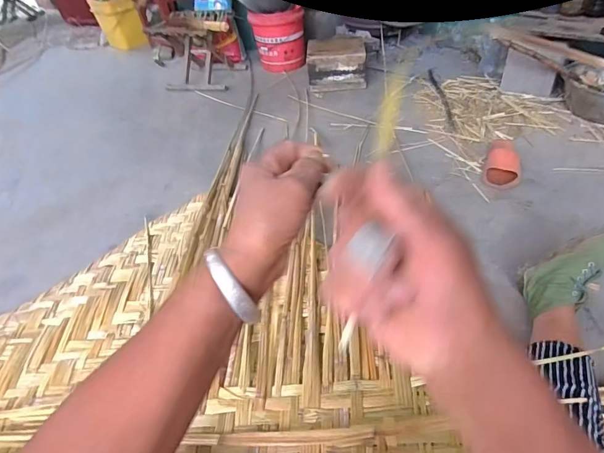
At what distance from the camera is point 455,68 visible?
1.824 meters

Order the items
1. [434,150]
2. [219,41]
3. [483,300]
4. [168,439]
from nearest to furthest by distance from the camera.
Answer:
[483,300] < [168,439] < [434,150] < [219,41]

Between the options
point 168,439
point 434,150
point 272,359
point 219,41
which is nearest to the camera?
point 168,439

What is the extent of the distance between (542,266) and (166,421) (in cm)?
74.4

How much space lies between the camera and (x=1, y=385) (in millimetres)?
785

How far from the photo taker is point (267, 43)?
1.928m

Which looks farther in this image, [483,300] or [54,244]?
[54,244]

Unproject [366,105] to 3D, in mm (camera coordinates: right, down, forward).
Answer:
(316, -585, 1773)

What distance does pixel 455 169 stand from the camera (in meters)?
1.163

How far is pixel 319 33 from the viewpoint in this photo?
7.775 ft

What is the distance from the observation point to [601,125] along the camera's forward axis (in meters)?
1.265

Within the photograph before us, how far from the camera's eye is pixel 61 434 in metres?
0.230

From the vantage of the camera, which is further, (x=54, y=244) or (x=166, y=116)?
(x=166, y=116)

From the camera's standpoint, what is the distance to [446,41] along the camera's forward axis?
208.4 centimetres

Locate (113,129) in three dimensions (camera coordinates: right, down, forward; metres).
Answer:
(-0.804, -0.420, 1.713)

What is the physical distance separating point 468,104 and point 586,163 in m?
0.514

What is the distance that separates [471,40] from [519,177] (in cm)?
136.7

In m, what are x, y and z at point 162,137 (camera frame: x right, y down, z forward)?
(-0.564, -0.367, 1.606)

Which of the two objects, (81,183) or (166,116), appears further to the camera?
(166,116)

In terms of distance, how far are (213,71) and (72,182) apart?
1033 millimetres

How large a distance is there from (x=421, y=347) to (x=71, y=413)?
208mm

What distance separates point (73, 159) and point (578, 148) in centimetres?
181.7

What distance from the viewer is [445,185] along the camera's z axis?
1.136 m
